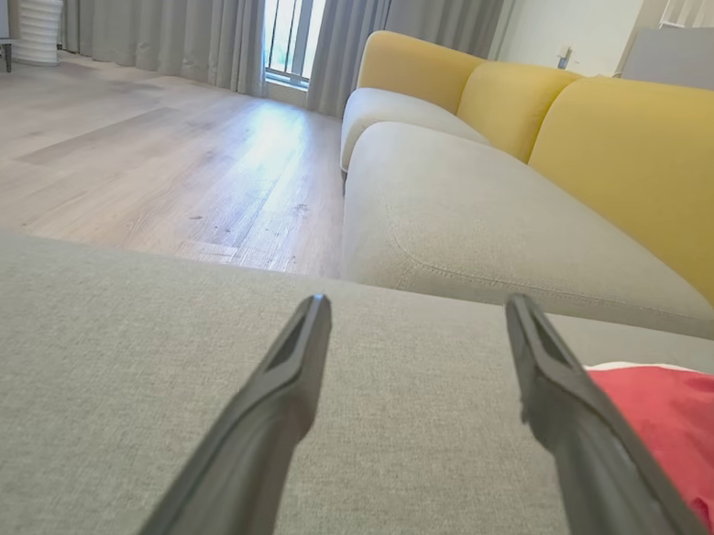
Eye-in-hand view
<question>Tell me how far into the scene the spot at pixel (221, 43) sits, measured from the camera.
A: 15.46 m
B: 1.54 m
C: 7.17 m
D: 3.33 m</question>
<answer>D</answer>
<question>Tell me how far into the scene the spot at pixel (314, 12) sits, measured from the camera.
A: 3.41 m
B: 0.81 m
C: 1.67 m</question>
<answer>A</answer>
<question>Tell me how far into the scene the spot at pixel (288, 16) sits, measured from the camera.
A: 1.92 m
B: 3.43 m</question>
<answer>B</answer>
<question>Tell me how far into the scene the spot at pixel (41, 143) sits, measured from the camera.
A: 1.60 m
B: 3.25 m
C: 6.57 m</question>
<answer>A</answer>
<question>Tell me how far into the scene the spot at pixel (395, 232) sits, measured from the camera.
A: 6.16 m
B: 1.35 m
C: 0.64 m
D: 2.89 m</question>
<answer>C</answer>
